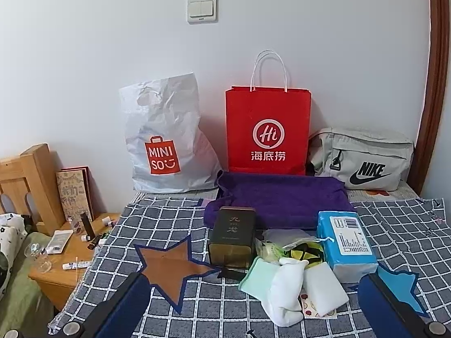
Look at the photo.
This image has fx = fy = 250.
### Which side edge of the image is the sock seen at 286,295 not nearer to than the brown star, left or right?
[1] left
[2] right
[1]

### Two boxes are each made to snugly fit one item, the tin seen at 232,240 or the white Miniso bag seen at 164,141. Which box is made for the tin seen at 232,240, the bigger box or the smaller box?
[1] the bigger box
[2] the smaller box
[2]

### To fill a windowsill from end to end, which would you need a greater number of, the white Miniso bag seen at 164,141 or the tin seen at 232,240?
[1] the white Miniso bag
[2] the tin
[2]

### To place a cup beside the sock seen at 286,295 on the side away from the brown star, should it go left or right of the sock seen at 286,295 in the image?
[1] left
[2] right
[2]

